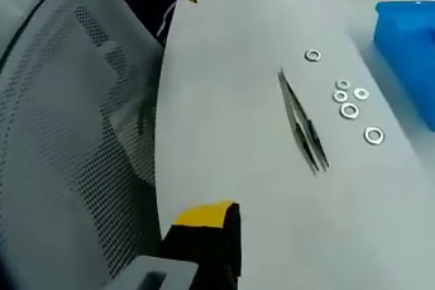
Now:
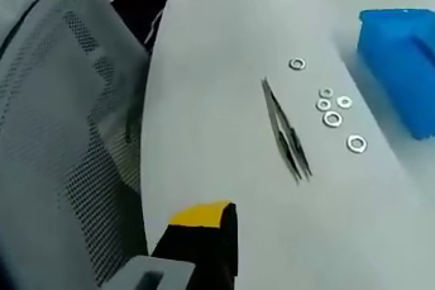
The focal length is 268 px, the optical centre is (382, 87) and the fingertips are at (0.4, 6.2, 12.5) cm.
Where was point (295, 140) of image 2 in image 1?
[312, 132]
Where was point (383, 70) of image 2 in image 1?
[400, 62]
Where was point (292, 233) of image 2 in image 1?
[307, 226]
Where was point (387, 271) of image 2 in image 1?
[401, 265]
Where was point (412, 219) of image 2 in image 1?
[428, 212]
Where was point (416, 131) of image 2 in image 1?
[433, 123]
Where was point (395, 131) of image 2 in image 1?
[412, 123]
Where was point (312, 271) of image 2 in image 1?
[325, 265]
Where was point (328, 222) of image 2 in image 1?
[343, 214]
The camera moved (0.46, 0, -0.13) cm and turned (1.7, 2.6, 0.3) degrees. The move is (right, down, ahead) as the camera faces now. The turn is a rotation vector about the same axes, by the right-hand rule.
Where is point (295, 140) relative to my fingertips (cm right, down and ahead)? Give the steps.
Same point in image 1: (312, 132)
Lens distortion: small
Corrected for the turn = (312, 132) rotated by (-1.7, -2.6, -0.3) degrees = (299, 141)
Disparity in x = 299 - 295 = 4 px, too small to triangulate
Estimated depth ~ 23.0 cm
Right of the camera ~ -7.9 cm
Down from the camera ~ 4.7 cm
Offset = (right, down, depth) - fingertips = (-7.9, 4.7, 23.0) - (0.4, 6.2, 12.5) = (-8.3, -1.5, 10.5) cm
Between the fingers? no
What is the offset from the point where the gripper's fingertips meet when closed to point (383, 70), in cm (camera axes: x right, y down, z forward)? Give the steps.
Same point in image 1: (400, 62)
Lens distortion: small
Corrected for the turn = (400, 62) rotated by (-1.7, -2.6, -0.3) degrees = (388, 70)
Disparity in x = 388 - 383 = 5 px, too small to triangulate
Estimated depth ~ 29.7 cm
Right of the camera = (x - centre x) * depth / focal length = (383 - 382) * 29.7 / 268 = 0.1 cm
Down from the camera = (y - centre y) * depth / focal length = (70 - 87) * 29.7 / 268 = -1.9 cm
Offset = (right, down, depth) - fingertips = (0.1, -1.9, 29.7) - (0.4, 6.2, 12.5) = (-0.3, -8.1, 17.2) cm
Between the fingers? no
